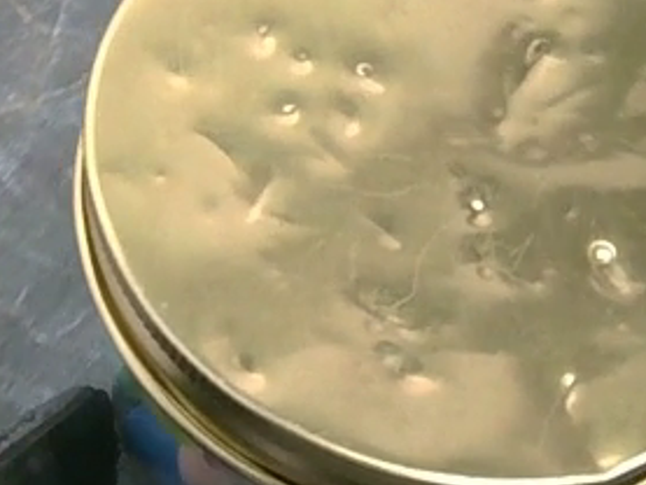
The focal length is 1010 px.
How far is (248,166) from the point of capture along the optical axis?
10.4cm

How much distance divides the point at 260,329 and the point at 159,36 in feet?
0.114

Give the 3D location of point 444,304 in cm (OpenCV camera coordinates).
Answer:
(1.2, 0.6, 9.9)

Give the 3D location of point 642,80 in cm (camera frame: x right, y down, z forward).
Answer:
(3.7, -1.9, 11.4)

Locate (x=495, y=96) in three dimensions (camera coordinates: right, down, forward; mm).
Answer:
(19, -16, 111)

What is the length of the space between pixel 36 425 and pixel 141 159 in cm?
4.4

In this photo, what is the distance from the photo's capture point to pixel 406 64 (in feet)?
0.366

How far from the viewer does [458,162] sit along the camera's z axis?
107 mm

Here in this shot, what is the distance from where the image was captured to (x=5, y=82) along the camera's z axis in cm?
18.3

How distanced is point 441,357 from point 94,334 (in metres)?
0.082

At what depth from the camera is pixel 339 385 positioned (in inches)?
3.69

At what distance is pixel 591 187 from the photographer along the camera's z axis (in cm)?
10.7

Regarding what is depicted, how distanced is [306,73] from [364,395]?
0.120ft

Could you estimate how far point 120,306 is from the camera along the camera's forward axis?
4.04 inches

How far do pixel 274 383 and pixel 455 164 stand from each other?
0.031 meters

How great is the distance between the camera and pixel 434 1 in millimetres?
116

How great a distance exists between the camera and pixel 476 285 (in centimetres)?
10.0

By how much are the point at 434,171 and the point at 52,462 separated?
60 mm
